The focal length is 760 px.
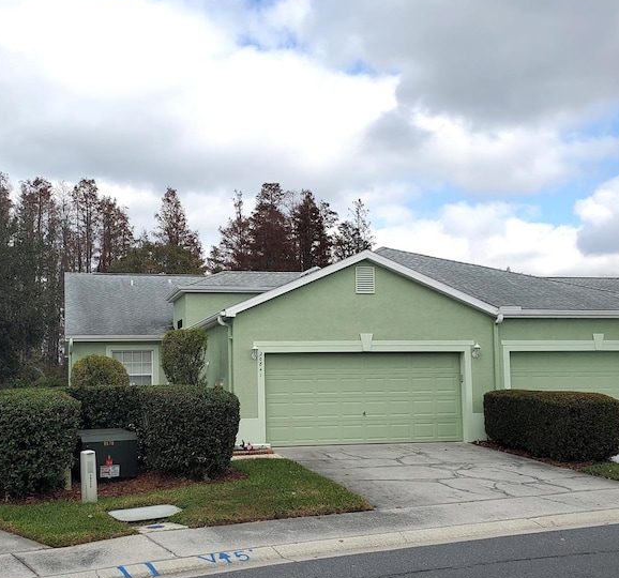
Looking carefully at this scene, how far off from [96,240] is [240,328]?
3703 cm

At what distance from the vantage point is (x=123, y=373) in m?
20.0

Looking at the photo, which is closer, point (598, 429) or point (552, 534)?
point (552, 534)

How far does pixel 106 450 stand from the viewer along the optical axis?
12.2 m

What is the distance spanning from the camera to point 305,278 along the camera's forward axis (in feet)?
56.0

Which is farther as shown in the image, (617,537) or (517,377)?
(517,377)

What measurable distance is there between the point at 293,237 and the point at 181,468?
132ft

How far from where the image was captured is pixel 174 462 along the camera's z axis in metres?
12.1

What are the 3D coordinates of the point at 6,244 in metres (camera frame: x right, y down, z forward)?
(-15.52, -2.28, 38.73)

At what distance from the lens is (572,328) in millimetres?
18701

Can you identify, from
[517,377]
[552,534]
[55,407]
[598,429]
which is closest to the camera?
[552,534]

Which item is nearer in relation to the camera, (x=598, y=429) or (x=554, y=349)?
(x=598, y=429)

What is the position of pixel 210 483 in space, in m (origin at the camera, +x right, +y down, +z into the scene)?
(-1.57, 3.09, 12.09)

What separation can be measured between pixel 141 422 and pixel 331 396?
17.7 ft

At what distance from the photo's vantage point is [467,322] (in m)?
18.1

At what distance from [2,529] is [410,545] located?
5.15 meters

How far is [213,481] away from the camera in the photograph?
40.2 ft

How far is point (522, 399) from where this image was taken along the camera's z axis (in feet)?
52.7

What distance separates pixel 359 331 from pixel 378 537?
846cm

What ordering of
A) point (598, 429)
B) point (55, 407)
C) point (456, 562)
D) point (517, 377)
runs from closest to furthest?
point (456, 562), point (55, 407), point (598, 429), point (517, 377)

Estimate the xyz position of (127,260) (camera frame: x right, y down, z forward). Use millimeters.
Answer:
(-11169, -1746, 46542)

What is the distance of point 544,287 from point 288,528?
1378 centimetres

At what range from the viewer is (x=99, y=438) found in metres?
12.4
